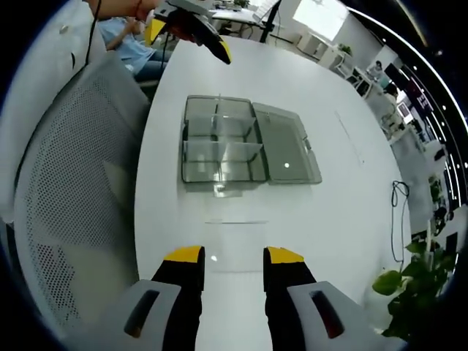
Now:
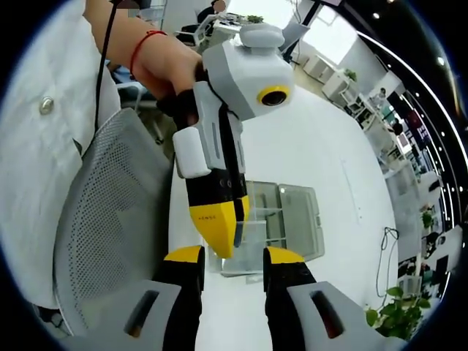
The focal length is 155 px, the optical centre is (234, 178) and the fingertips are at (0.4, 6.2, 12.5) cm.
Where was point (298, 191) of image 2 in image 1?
[280, 115]
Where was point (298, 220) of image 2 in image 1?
[283, 145]
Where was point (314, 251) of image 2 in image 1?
[309, 178]
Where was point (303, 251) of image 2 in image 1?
[293, 176]
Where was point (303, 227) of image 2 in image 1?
[291, 154]
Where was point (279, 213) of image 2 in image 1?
[255, 128]
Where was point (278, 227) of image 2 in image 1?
[256, 140]
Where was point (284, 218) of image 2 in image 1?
[261, 133]
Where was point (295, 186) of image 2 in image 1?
[275, 108]
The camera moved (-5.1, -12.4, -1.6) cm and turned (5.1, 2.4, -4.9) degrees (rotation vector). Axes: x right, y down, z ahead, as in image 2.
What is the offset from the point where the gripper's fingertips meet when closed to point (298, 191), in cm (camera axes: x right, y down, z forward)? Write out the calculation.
Match in image 1: (280, 115)
Lens distortion: too large to triangulate
Depth by eye: about 32.2 cm
Right of the camera: about 14.2 cm
Down from the camera: about 2.9 cm
From the fingertips = (right, down, depth) - fingertips = (14.2, 2.9, 32.2) - (0.4, 6.2, 12.5) = (13.8, -3.3, 19.7) cm
Between the fingers? no
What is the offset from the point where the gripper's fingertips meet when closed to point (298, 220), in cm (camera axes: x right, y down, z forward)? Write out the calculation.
Match in image 1: (283, 145)
Lens distortion: too large to triangulate
Depth by eye: about 29.5 cm
Right of the camera: about 13.3 cm
Down from the camera: about 8.7 cm
From the fingertips = (right, down, depth) - fingertips = (13.3, 8.7, 29.5) - (0.4, 6.2, 12.5) = (12.9, 2.5, 17.0) cm
Between the fingers? no
